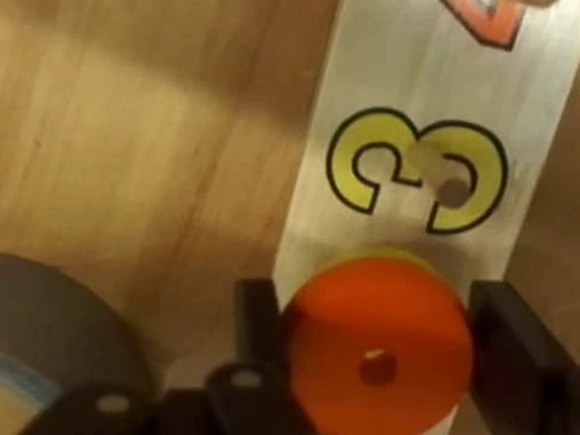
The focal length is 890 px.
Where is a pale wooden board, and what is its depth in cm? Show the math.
Location: (408, 62)
Endpoints: (335, 27), (567, 91)
Apparent size = √((567 − 335)² + (91 − 27)²) = 241 px
Real size ≈ 5.6 cm
Depth = focal length × real size ÷ apparent size = 890 × 5.6 ÷ 241 = 20.7 cm
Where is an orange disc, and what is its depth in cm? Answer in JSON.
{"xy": [375, 312], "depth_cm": 16.1}
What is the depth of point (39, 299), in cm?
21.2
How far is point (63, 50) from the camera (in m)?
0.211
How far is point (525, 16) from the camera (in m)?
0.203
